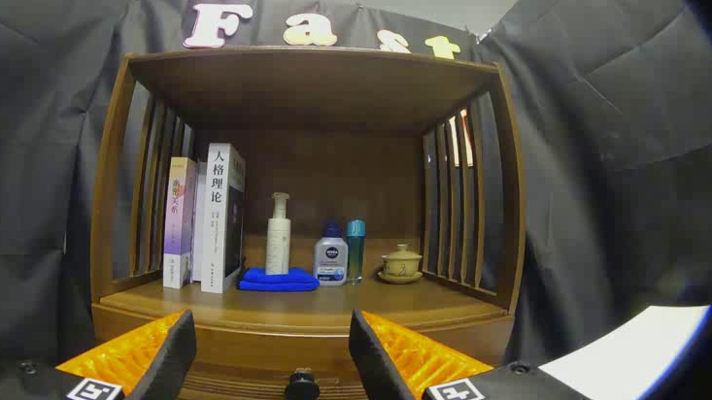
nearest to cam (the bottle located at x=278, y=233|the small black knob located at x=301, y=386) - The small black knob
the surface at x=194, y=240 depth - 48.6 centimeters
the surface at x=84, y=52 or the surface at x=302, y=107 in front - The surface at x=302, y=107
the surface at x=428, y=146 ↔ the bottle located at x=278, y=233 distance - 41.5 centimeters
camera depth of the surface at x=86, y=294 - 65.3 centimeters
